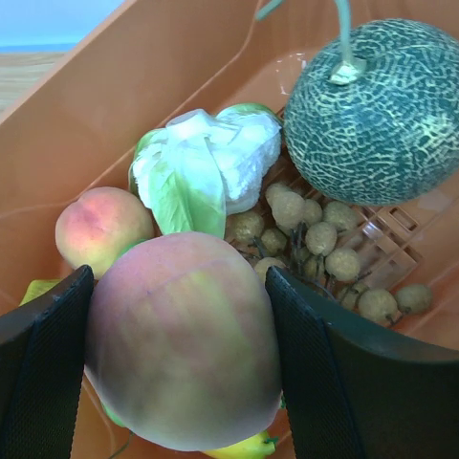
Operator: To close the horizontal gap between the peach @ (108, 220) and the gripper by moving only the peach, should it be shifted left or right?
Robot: right
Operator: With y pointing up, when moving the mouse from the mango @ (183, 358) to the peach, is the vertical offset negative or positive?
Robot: positive
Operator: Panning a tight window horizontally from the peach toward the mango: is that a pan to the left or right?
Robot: right
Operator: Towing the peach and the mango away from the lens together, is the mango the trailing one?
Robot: yes
